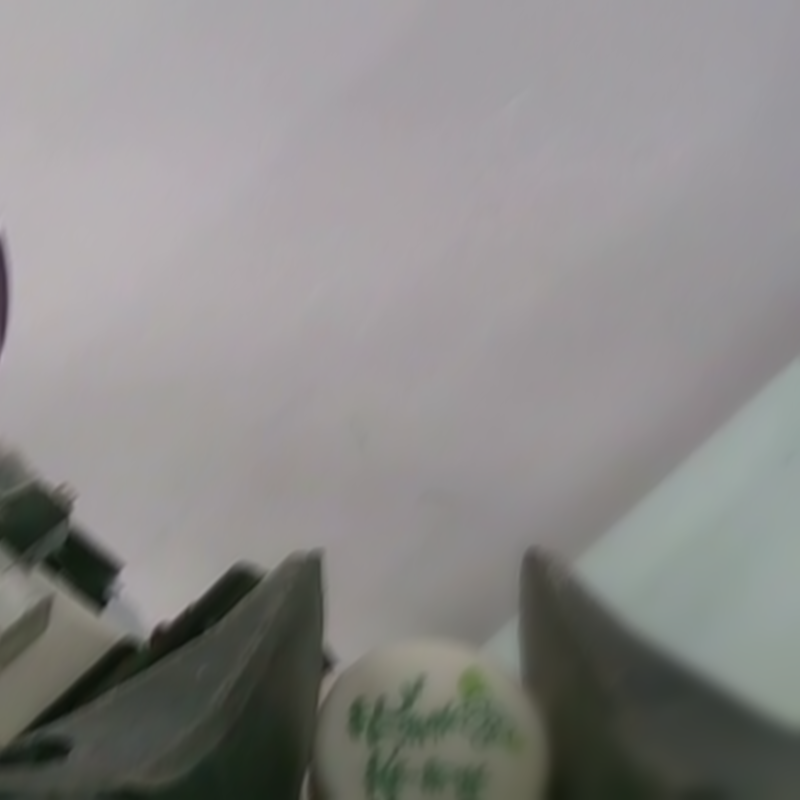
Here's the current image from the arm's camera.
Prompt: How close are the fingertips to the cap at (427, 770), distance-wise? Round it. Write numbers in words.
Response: Two inches.

